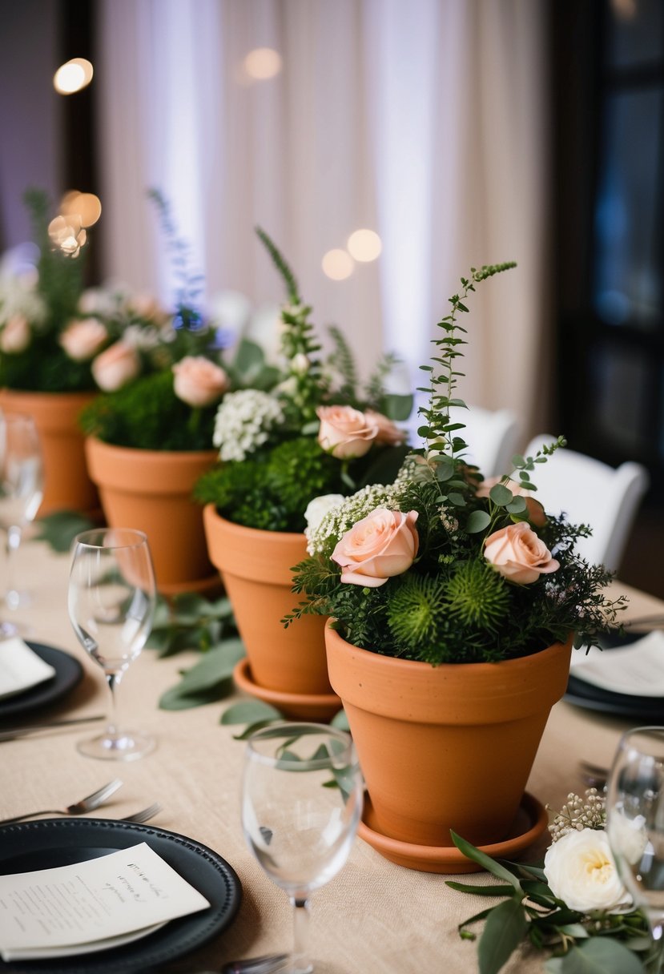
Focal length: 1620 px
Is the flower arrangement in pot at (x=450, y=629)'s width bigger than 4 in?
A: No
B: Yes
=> B
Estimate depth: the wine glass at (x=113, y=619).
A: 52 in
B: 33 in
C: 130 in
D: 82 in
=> A
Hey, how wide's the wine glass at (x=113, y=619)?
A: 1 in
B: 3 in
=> B
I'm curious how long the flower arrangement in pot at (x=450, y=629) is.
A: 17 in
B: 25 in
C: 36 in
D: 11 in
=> A
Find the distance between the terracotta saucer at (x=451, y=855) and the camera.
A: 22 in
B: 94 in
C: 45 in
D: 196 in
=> C
